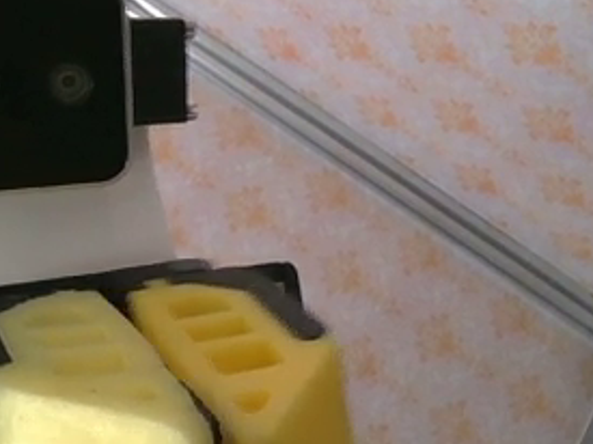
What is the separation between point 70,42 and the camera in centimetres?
16.4

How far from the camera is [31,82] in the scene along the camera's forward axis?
0.162 m

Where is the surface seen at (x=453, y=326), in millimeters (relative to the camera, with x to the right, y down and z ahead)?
(172, 115, 923)

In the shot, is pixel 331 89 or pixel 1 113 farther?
pixel 331 89

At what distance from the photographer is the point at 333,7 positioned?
772mm

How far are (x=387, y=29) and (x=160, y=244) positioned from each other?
0.611 meters

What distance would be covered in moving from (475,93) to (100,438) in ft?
2.316

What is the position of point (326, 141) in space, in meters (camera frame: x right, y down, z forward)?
(0.032, -0.087, 0.923)

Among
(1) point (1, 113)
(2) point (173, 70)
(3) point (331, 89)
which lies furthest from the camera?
(3) point (331, 89)

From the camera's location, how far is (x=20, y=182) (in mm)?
165

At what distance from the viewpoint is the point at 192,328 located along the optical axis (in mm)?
135

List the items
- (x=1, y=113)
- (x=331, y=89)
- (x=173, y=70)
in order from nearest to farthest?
(x=1, y=113)
(x=173, y=70)
(x=331, y=89)

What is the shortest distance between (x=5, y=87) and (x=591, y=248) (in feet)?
2.616

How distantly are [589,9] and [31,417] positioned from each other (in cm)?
59.5

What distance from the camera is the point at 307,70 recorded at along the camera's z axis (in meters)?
0.879

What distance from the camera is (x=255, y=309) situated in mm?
142

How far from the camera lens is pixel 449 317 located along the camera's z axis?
36.39 inches

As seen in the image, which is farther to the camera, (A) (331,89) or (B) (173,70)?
(A) (331,89)

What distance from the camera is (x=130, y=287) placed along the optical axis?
158 millimetres

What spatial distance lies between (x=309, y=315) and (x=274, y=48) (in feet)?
2.491

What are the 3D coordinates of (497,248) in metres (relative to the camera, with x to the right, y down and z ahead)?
(0.220, 0.030, 0.935)

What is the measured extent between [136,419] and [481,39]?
0.651 m
